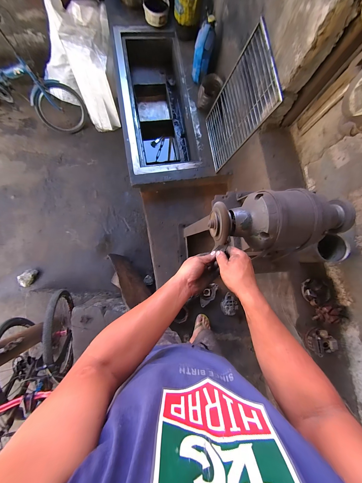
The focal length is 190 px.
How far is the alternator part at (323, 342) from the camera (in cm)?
85.0
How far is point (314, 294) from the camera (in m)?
0.900
